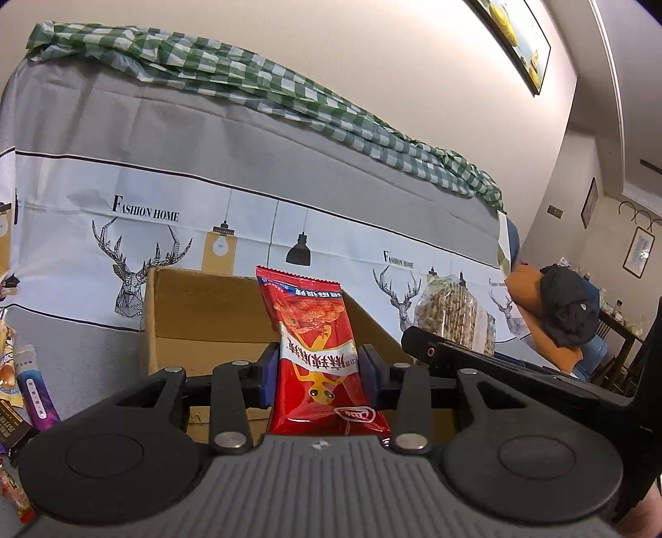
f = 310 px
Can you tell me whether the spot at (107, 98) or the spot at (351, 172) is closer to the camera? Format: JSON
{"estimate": "spot at (107, 98)"}
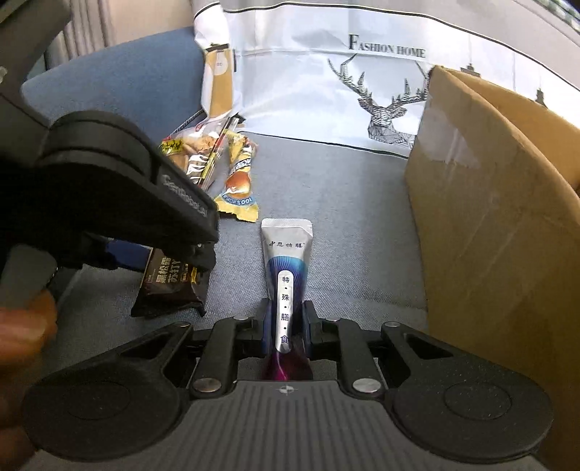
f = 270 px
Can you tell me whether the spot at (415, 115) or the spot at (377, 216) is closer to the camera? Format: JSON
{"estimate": "spot at (377, 216)"}
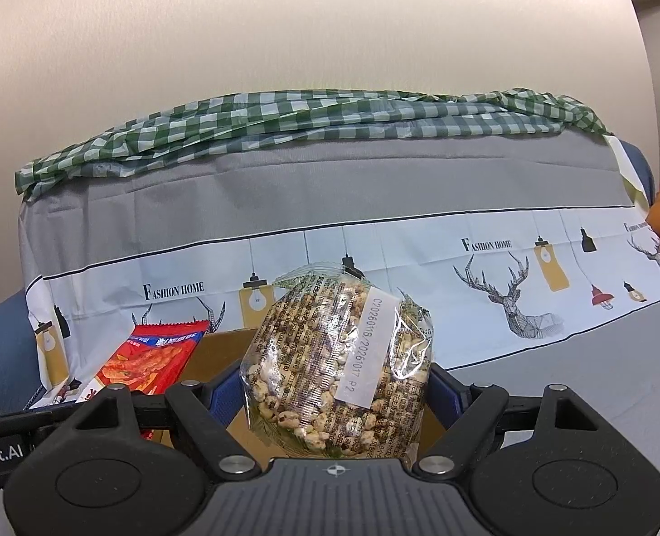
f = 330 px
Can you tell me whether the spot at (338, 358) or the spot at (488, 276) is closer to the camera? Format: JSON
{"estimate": "spot at (338, 358)"}
